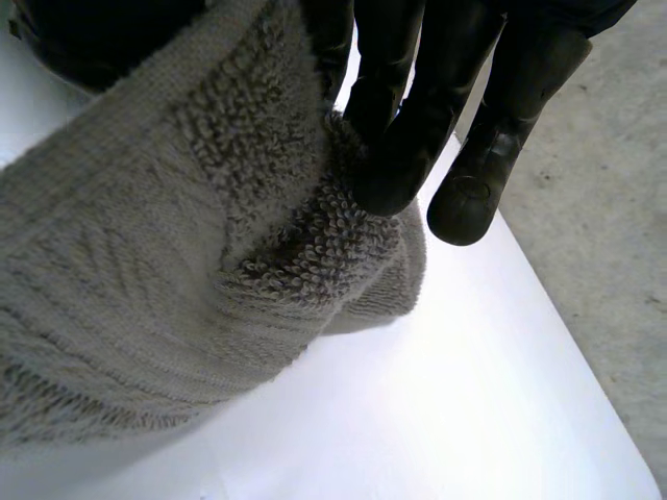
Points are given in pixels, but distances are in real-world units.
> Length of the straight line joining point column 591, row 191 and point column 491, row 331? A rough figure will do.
about 279mm
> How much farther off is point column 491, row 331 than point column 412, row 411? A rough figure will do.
about 136mm
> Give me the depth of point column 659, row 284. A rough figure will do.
about 506mm
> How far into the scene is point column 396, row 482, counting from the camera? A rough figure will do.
about 226mm
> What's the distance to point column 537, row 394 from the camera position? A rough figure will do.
about 408mm
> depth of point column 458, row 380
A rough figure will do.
about 317mm
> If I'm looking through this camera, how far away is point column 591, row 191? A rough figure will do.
about 535mm
